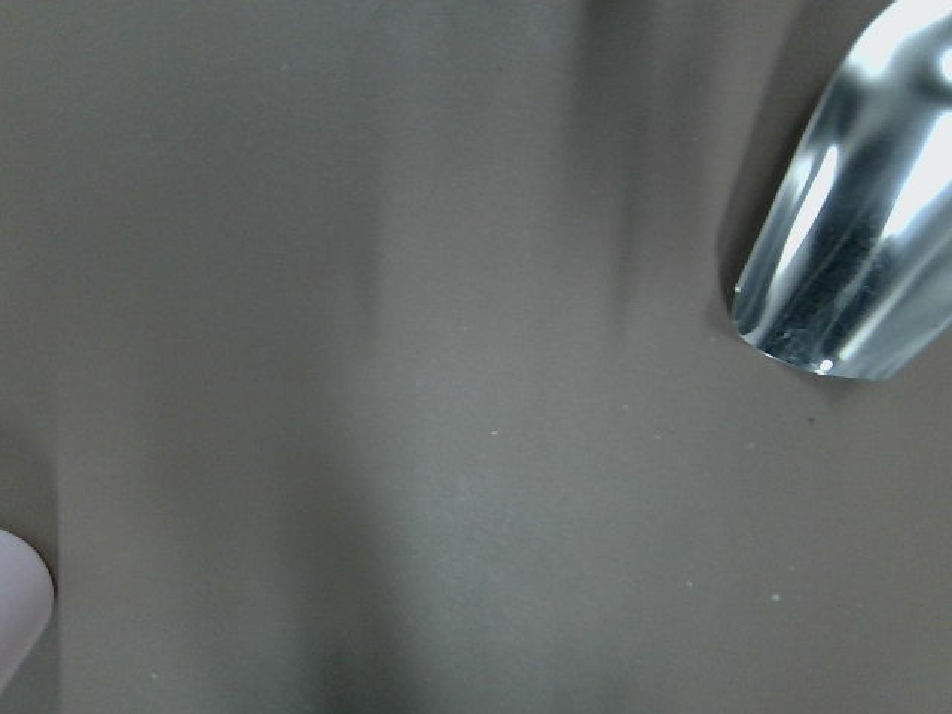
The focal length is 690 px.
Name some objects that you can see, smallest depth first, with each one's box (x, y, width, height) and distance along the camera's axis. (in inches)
- shiny metal scoop: [732, 0, 220, 379]; 9.8 in
- white cylindrical object: [0, 530, 54, 162]; 10.5 in

